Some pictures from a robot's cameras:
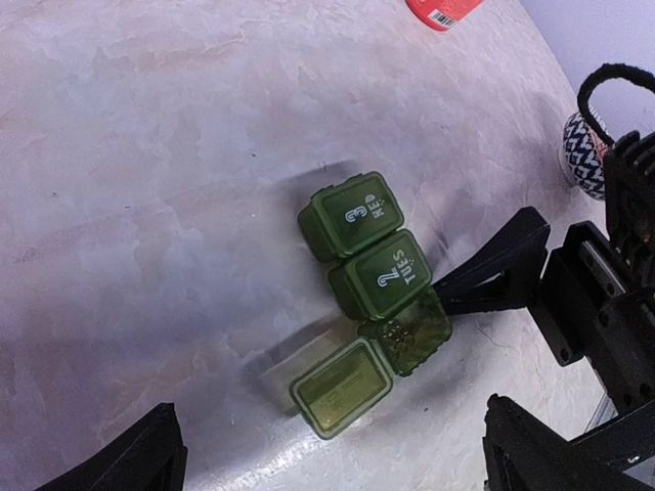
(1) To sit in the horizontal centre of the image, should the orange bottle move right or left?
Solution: Left
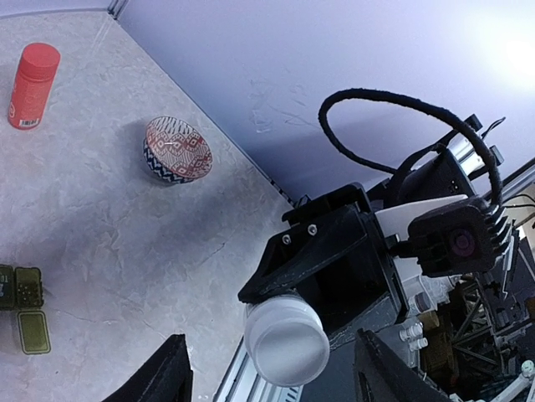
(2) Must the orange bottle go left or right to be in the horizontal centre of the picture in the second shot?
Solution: Right
